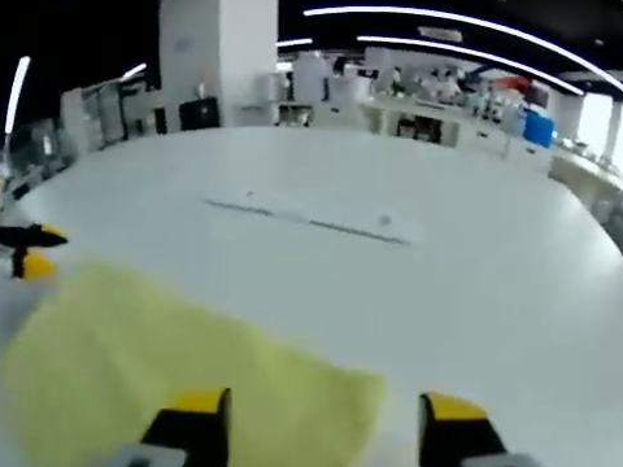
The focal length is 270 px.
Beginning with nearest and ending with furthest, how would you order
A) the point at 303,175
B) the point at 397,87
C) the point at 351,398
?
the point at 351,398 → the point at 303,175 → the point at 397,87

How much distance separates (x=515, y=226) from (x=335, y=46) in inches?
238.52

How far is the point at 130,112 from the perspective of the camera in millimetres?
4262

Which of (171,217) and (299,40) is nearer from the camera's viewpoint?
(171,217)

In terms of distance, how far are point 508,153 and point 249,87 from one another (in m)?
2.567

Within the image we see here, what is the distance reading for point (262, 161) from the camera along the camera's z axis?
0.554m

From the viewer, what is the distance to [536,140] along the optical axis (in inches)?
59.53

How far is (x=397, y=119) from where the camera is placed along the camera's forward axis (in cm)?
403.4

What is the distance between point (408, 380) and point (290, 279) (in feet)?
0.436

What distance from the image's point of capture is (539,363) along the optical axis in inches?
5.49

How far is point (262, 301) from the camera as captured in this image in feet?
0.712

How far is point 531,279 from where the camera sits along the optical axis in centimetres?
22.4

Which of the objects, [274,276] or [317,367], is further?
[274,276]

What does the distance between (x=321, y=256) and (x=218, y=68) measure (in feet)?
9.031

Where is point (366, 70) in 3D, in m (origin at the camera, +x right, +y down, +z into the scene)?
(1.106, -3.456, 4.921)

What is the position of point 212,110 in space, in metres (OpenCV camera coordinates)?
(-0.970, -1.225, 2.371)

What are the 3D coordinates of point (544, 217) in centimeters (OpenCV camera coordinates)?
(41.8, -4.4, 36.0)

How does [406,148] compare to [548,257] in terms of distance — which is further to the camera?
[406,148]

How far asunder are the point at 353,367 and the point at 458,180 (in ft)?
1.448

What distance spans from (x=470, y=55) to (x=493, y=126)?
384.8 centimetres

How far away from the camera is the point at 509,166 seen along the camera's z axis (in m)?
0.623

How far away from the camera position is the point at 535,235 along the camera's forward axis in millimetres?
303

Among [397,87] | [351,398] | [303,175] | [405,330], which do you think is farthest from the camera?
[397,87]
